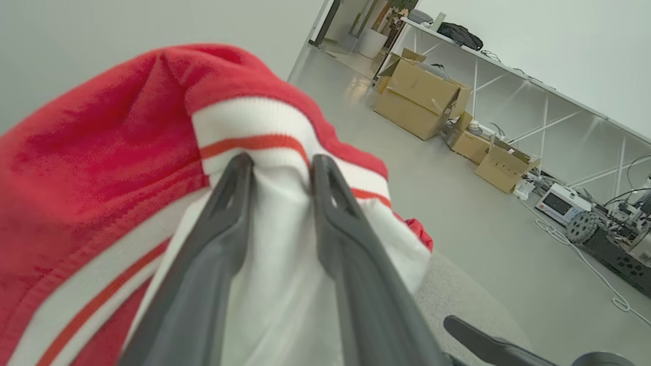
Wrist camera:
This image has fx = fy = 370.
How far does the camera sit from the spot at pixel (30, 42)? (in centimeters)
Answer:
Around 44.1 centimeters
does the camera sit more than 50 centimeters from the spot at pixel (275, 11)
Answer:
Yes
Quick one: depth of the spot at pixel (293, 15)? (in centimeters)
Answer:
Around 92.6 centimeters
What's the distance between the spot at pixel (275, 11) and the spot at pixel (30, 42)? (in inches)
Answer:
Around 21.9 inches
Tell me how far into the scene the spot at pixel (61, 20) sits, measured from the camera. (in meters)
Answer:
Around 0.458 meters
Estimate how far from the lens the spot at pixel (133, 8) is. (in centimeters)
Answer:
Around 54.5 centimeters
